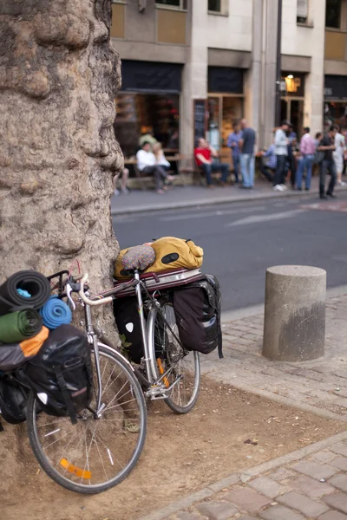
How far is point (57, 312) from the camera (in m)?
3.613
